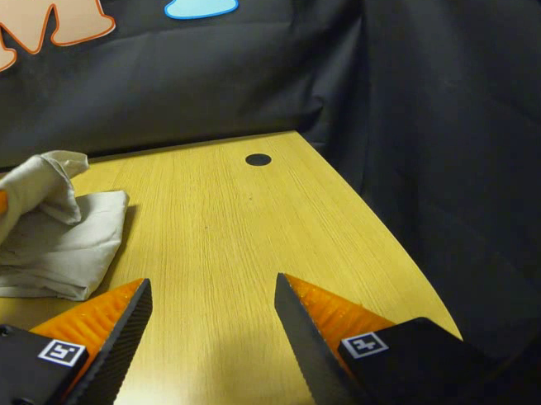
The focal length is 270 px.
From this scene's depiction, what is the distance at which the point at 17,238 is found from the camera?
0.884 feet

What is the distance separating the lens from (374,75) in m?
0.65

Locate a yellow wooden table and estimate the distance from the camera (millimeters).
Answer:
(215,232), 392 millimeters

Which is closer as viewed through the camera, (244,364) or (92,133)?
(244,364)

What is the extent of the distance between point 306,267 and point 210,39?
54.8 centimetres

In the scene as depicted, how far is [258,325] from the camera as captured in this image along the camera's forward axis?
268 mm

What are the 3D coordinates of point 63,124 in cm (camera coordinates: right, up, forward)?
(-50.8, 21.4, 48.0)

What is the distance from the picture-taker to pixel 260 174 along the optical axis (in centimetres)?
52.2

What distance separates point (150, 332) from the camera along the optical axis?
247 mm

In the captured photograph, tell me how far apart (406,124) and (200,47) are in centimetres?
58.8

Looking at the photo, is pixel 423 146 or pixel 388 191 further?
pixel 388 191

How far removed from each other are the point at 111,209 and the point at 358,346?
413 mm

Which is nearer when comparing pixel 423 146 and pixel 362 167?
pixel 423 146

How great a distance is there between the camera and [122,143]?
584 mm

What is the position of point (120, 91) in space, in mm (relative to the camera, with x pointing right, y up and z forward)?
(-335, 288, 481)

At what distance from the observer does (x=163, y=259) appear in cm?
34.1

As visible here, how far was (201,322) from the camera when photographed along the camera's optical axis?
0.27 meters

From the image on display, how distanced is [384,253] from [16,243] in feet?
1.81
